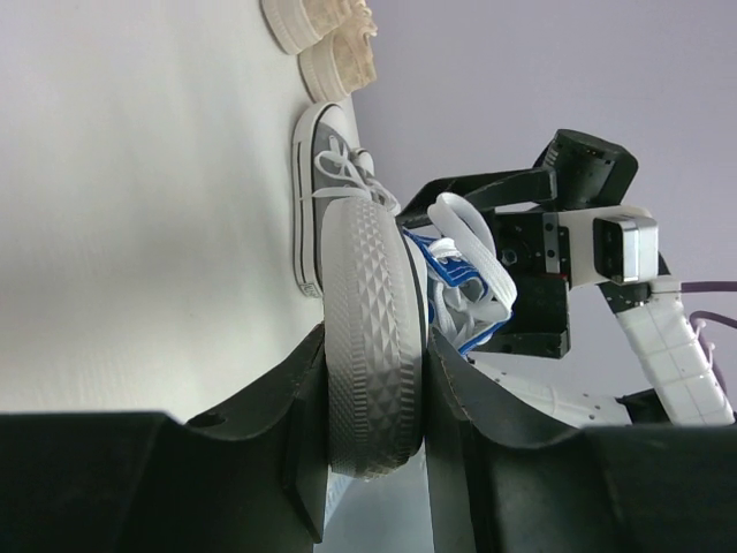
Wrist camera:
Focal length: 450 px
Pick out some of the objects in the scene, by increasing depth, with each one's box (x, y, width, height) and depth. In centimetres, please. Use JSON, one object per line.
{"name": "gray sneaker", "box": [292, 103, 109, 195], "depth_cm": 51.9}
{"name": "beige shoe", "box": [299, 0, 79, 101], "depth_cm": 57.1}

